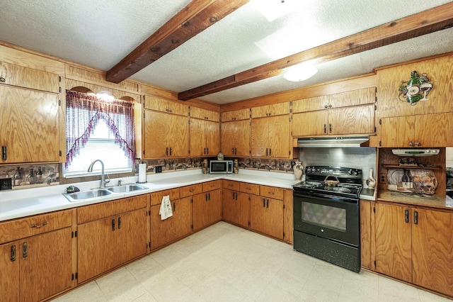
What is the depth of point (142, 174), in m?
3.049
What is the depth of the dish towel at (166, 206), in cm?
275.8
